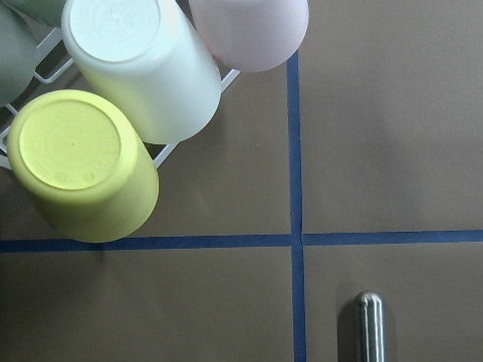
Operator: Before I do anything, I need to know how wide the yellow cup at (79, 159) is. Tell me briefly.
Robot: In reality, the yellow cup at (79, 159) is 6 cm wide.
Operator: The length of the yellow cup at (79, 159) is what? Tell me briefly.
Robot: At its longest, the yellow cup at (79, 159) measures roughly 9 cm.
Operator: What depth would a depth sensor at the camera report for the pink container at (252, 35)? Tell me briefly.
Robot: Along the camera's viewing axis, the pink container at (252, 35) is 27 cm out.
